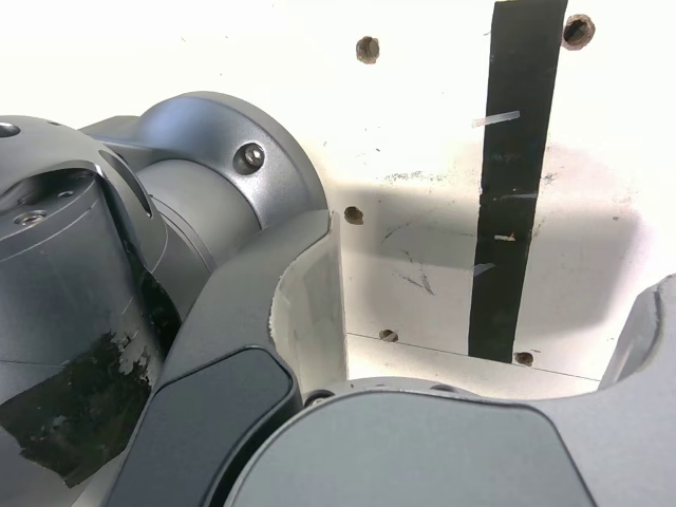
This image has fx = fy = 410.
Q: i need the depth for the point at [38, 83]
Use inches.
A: 8.2 in
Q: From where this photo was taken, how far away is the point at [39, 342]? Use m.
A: 0.096 m
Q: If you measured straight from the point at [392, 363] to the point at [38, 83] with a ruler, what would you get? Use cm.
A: 23.7 cm
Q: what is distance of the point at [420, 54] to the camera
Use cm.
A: 14.2 cm
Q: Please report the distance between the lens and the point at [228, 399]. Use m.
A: 0.066 m
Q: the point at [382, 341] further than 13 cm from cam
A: yes
